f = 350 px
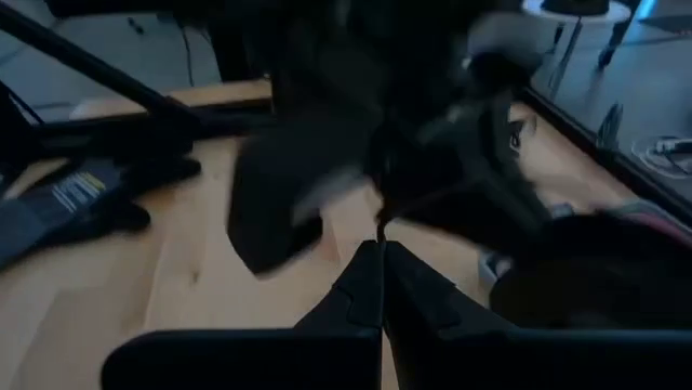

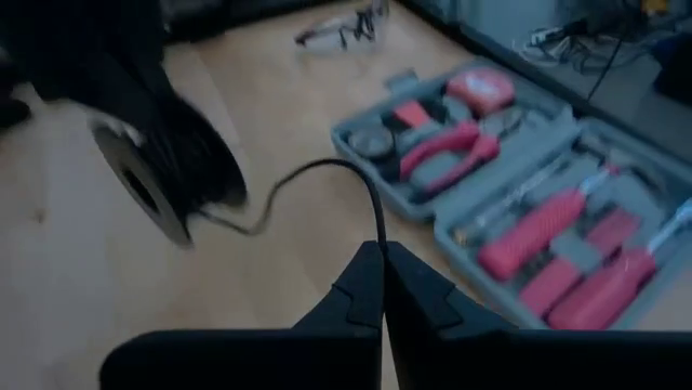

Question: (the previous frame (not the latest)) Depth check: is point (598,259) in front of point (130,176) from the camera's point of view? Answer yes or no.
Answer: Yes

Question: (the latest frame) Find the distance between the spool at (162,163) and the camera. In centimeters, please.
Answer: 15.7

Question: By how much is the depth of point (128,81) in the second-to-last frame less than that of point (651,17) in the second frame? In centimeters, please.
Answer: 127.9

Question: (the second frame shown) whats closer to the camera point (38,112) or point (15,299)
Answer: point (15,299)

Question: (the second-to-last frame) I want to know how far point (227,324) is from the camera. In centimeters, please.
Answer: 28.8

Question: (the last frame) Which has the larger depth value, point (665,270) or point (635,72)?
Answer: point (635,72)

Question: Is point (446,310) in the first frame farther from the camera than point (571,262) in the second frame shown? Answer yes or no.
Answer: No

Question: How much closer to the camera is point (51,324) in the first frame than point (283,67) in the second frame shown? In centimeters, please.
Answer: 13.6

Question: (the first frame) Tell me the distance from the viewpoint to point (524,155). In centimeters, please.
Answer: 45.4

